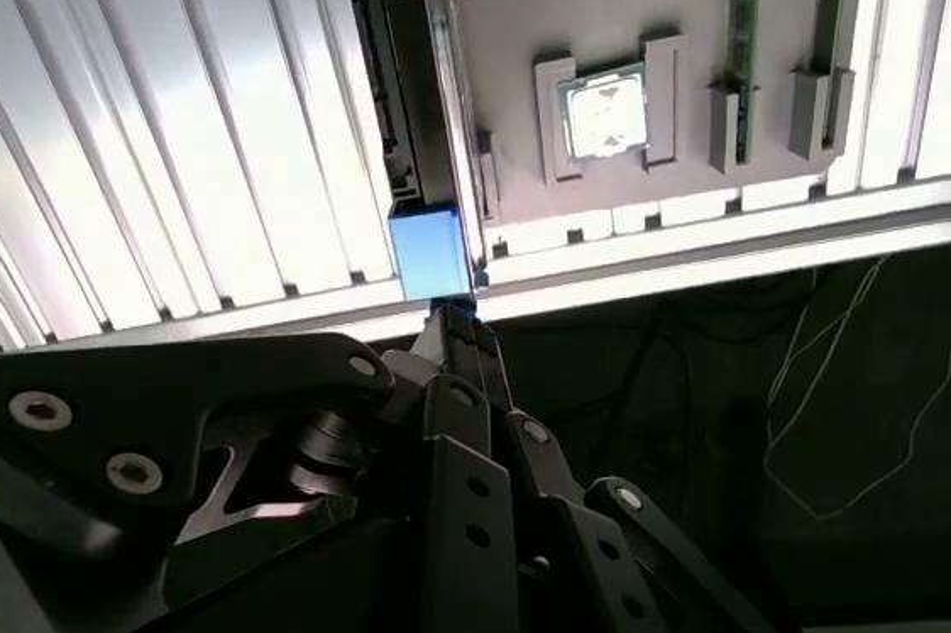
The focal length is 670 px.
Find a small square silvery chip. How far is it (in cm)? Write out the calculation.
Position in the image: (603, 107)
Opposite edges: (562, 116), (645, 108)
Size in pixels = √((645 - 562)² + (116 - 108)²) = 83 px
Actual size ≈ 3.7 cm
Distance from the camera = focal length × actual size / size in pixels = 670 × 3.7 / 83 = 29.9 cm
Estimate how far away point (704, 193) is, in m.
0.335
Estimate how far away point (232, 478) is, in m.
0.101
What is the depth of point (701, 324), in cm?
126.3
